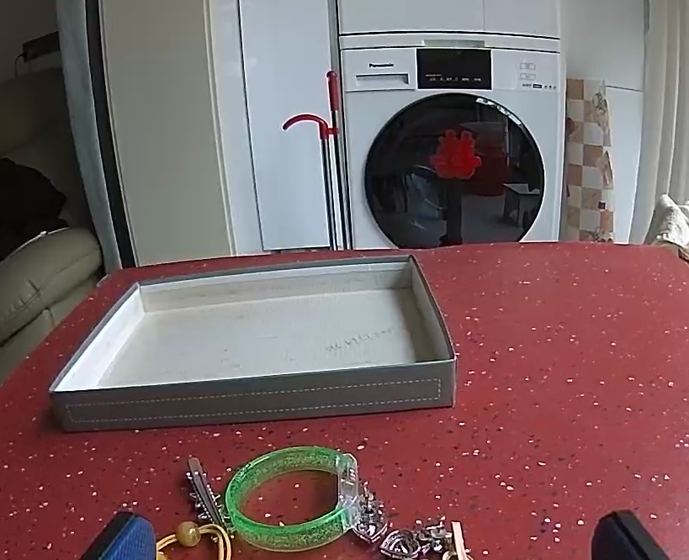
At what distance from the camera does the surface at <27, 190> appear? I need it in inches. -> 48.9
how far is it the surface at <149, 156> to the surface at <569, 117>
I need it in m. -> 1.113
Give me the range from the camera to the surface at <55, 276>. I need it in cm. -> 99.2
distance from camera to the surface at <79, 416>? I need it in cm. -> 32.9
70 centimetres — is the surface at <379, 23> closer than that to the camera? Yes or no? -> No
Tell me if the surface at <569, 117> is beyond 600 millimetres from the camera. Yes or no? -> Yes
